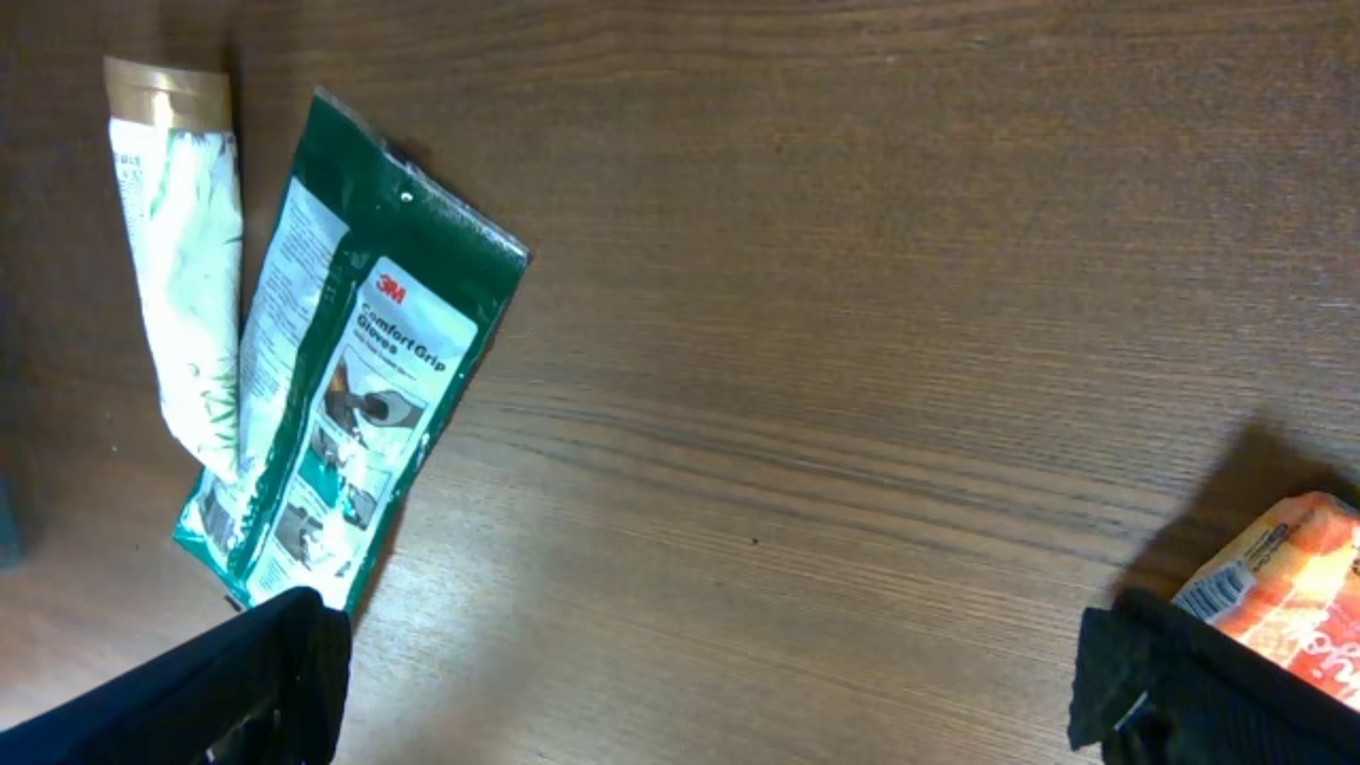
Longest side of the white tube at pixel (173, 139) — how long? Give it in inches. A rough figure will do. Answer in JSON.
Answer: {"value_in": 8}
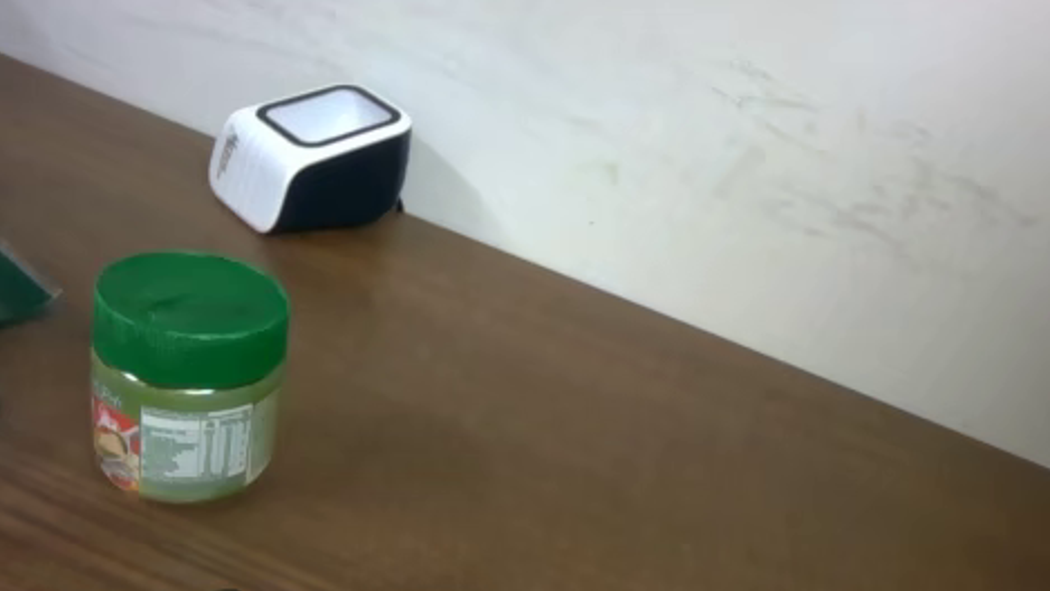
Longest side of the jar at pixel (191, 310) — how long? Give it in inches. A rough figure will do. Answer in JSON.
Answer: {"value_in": 4}
